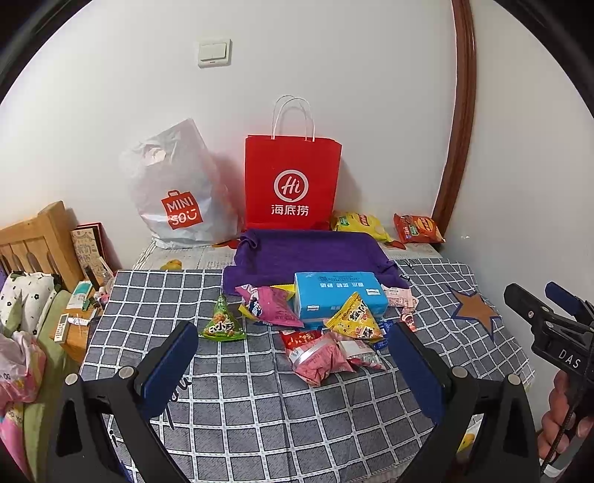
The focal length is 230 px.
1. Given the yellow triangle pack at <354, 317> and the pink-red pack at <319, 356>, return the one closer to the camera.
The pink-red pack.
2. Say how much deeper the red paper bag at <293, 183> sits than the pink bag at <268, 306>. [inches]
Roughly 8.0 inches.
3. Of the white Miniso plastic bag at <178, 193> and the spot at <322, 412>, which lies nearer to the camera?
The spot at <322, 412>.
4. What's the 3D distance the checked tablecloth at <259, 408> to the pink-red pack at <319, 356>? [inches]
Roughly 4.1 inches.
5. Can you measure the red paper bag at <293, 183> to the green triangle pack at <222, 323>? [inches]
Roughly 14.5 inches.
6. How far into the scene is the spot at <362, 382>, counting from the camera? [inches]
Roughly 10.9 inches.
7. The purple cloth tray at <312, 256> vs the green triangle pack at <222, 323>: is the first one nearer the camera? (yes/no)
No.
